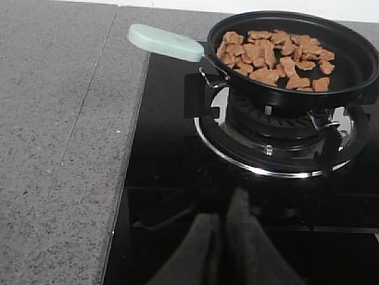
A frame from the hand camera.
How much distance separates the camera from the pale mint handle located at <166, 40> in centimetres? Answer: 36.1
Length of the pale mint handle located at <166, 40> (longest side) in centimetres? Answer: 6.3
Estimate the distance that separates the pale mint handle located at <166, 40> and the round black frying pan located at <290, 57>. In centimetres, please. Answer: 14.6
